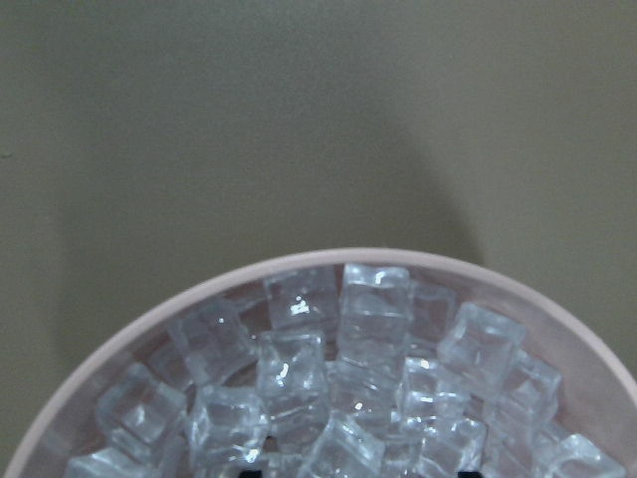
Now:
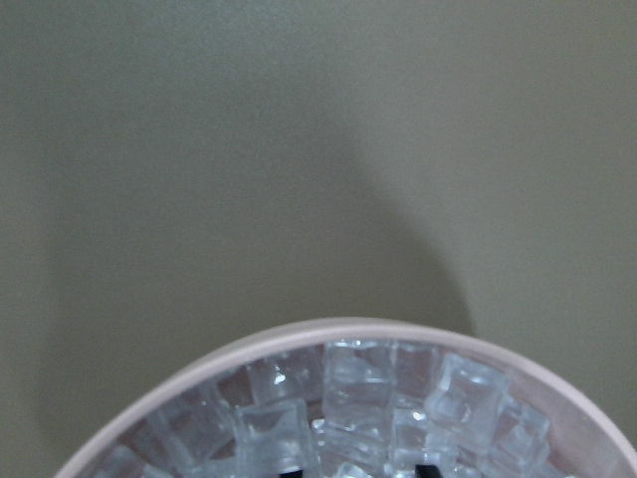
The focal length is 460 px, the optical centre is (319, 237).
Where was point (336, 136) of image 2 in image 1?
[369, 87]
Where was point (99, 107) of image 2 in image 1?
[136, 38]
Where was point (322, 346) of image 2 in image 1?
[342, 282]
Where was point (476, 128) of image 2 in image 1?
[511, 90]
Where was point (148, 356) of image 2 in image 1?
[168, 290]
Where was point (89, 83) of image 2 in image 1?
[128, 13]
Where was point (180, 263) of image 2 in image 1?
[205, 201]
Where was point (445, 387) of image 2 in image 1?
[459, 336]
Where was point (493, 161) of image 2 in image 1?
[525, 125]
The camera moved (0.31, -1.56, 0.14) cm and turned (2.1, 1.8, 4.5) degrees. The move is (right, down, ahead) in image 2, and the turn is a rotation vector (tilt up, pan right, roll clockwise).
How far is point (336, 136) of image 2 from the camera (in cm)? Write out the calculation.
Match in image 1: (369, 87)
Lens distortion: small
Without the rotation = (369, 87) rotated by (-2.1, -1.8, -4.5) degrees = (343, 103)
Parallax in y = 103 - 136 = -33 px
Pixels from centre = 103 - 237 = -134 px
Depth = (focal length * move down - pixels from centre * move ahead) / parallax = (460 * (-1.56) - (-134) * 0.14) / (-33) = (-717.6 - (-18.76)) / (-33) = -698.84 / (-33) = 21.2 cm
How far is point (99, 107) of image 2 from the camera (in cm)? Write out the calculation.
Match in image 1: (136, 38)
Lens distortion: small
Without the rotation = (136, 38) rotated by (-2.1, -1.8, -4.5) degrees = (107, 71)
Parallax in y = 71 - 107 = -36 px
Pixels from centre = 71 - 237 = -166 px
Depth = (focal length * move down - pixels from centre * move ahead) / parallax = (460 * (-1.56) - (-166) * 0.14) / (-36) = (-717.6 - (-23.24)) / (-36) = -694.36 / (-36) = 19.3 cm
